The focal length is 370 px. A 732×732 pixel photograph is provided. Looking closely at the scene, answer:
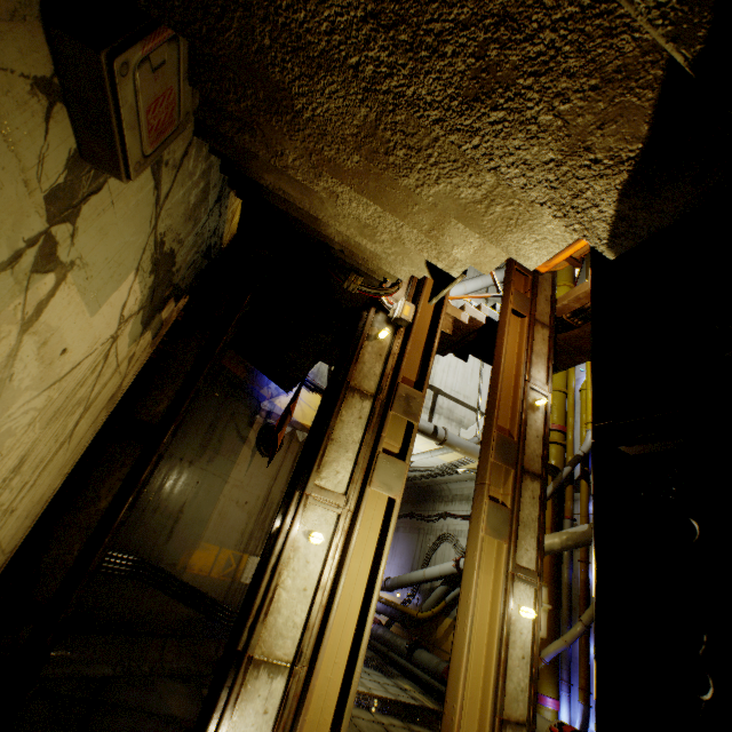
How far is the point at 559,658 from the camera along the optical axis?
10398 millimetres

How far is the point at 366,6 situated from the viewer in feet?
2.98

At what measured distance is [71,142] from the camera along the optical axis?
1.49m

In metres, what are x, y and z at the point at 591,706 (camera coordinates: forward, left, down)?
(9.07, -5.60, 8.43)

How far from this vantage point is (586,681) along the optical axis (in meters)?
9.27

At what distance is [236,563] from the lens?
809cm

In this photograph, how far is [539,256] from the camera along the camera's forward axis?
1.65 m

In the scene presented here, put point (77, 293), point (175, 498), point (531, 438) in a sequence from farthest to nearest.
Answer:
point (175, 498), point (531, 438), point (77, 293)

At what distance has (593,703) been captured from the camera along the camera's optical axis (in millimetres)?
9242

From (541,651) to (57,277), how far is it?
13066mm

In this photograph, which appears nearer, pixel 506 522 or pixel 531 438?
pixel 506 522

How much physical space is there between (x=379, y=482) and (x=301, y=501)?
3.22 feet

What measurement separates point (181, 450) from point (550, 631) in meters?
11.2

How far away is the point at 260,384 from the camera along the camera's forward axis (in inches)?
346

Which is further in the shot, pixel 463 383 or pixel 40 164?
pixel 463 383

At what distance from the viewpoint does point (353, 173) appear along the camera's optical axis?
6.01ft

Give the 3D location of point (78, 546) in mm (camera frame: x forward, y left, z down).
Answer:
(3215, 2527, 1582)

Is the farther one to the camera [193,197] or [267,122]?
[193,197]

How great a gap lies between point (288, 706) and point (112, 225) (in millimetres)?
4236

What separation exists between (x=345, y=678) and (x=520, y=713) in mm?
2304

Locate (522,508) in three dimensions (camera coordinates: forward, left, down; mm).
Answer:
(5395, -2301, 2099)

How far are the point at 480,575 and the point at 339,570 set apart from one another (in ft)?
6.71

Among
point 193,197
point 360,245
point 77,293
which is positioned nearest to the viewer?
point 77,293
